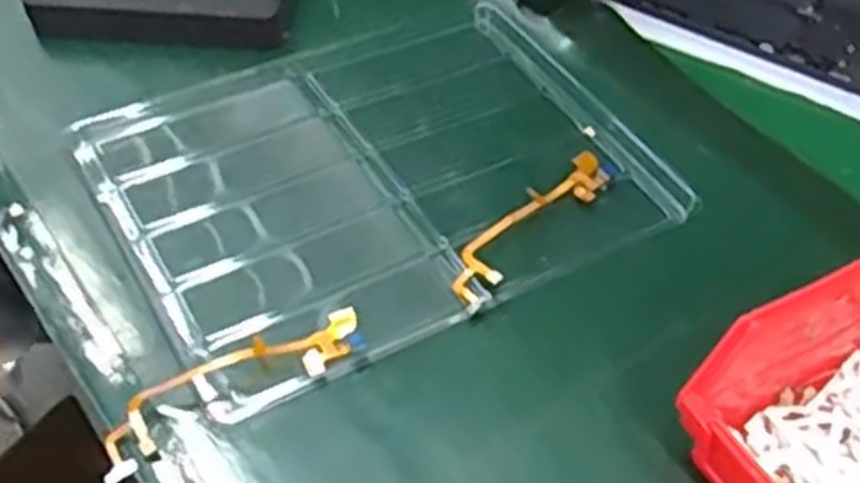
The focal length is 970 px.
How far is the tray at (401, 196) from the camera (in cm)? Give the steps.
Edges: (141, 286), (637, 135)
Physical size ≈ 28.3 cm
Size in pixels = √((637 − 141)² + (286 − 135)²) = 518 px
Depth = focal length × physical size / size in pixels = 970 × 28.3 / 518 = 53.0 cm
